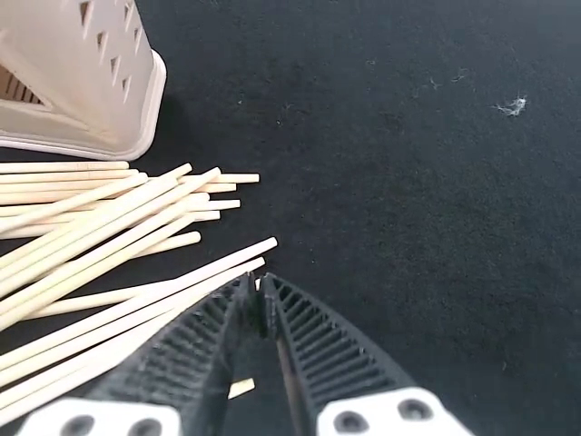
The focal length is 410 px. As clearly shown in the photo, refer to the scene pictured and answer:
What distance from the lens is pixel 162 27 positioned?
287 mm

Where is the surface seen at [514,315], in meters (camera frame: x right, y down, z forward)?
(0.114, 0.051, 0.206)

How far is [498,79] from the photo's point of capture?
0.291 metres

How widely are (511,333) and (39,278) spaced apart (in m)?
0.223

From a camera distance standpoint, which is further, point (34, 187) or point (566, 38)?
point (566, 38)

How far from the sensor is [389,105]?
269 mm

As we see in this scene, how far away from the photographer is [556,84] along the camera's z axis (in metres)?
0.293

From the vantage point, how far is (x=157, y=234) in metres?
0.202

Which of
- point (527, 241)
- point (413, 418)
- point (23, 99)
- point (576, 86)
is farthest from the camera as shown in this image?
point (576, 86)

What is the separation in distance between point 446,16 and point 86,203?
0.292 m

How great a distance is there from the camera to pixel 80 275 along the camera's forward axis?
18.8 cm

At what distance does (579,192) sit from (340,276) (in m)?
0.160

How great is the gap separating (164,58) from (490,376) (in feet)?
0.855

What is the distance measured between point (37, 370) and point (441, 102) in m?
0.269

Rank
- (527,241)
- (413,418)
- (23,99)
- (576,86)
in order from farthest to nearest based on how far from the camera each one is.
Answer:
1. (576,86)
2. (527,241)
3. (23,99)
4. (413,418)

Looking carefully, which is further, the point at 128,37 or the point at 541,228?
the point at 541,228

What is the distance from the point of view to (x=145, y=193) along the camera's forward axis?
0.210 m

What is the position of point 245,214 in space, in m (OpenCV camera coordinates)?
(-0.021, 0.001, 0.219)

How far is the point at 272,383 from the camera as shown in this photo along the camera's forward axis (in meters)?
0.180

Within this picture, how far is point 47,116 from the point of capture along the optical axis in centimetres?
19.1

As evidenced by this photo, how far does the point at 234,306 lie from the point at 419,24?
11.25 inches

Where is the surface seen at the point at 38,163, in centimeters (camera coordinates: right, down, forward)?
(-12.6, -2.5, 21.2)
